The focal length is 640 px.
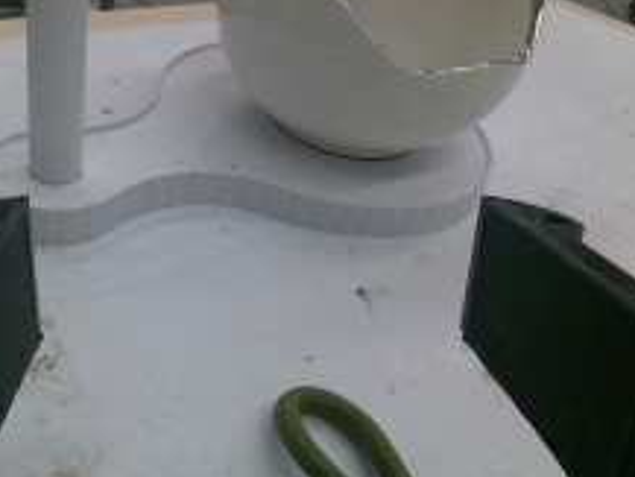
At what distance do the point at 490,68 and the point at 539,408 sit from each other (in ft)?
0.61

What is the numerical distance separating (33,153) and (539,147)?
285 millimetres

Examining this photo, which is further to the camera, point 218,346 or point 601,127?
point 601,127

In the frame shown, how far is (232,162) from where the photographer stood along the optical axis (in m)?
0.27

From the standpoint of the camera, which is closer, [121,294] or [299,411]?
[299,411]

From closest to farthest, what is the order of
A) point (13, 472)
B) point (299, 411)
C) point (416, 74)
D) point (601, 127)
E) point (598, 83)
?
point (13, 472) → point (299, 411) → point (416, 74) → point (601, 127) → point (598, 83)

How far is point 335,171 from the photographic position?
28.6 centimetres

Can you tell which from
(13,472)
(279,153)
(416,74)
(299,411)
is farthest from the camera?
(279,153)

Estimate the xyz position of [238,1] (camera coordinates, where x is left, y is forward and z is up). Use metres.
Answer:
(0.032, 0.255, 0.096)

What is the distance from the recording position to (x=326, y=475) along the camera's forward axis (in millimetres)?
168

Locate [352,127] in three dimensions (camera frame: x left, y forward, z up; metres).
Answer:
(-0.013, 0.267, 0.046)

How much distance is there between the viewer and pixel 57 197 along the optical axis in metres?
0.22

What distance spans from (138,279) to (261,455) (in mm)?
77

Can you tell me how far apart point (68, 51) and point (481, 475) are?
0.603 feet

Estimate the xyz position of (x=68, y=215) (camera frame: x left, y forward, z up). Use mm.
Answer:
(90, 219, 9)

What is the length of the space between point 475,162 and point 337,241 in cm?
9.8

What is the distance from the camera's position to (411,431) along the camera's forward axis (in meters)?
0.20

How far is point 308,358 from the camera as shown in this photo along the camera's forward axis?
0.21m

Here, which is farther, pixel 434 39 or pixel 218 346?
pixel 434 39

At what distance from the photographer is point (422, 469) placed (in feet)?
0.63

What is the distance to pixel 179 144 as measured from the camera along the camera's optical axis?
0.27m

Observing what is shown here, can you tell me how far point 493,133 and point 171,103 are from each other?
0.19m

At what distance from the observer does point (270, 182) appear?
10.39 inches
